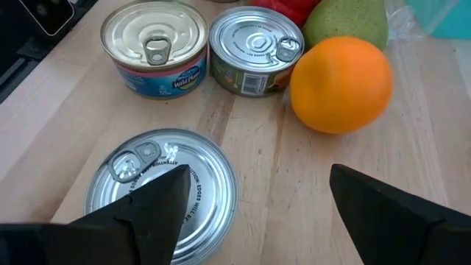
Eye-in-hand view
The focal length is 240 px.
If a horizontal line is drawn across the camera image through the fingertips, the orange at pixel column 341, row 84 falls above it.
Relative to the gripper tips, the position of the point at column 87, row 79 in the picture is higher.
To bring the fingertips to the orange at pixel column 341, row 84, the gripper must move 6.0 centimetres to the right, 3.1 centimetres up and 6.8 centimetres forward.
